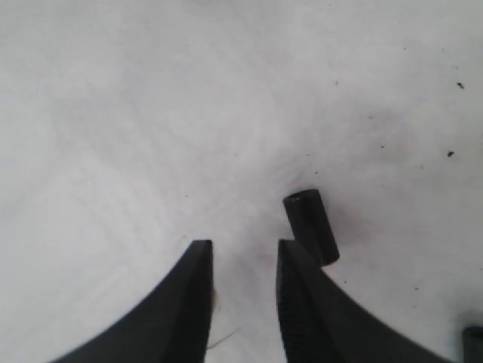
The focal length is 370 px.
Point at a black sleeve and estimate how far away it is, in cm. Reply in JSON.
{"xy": [311, 228], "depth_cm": 17.3}
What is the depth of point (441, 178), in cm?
18.4
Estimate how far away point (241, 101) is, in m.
0.184
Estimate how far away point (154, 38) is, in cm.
18.2
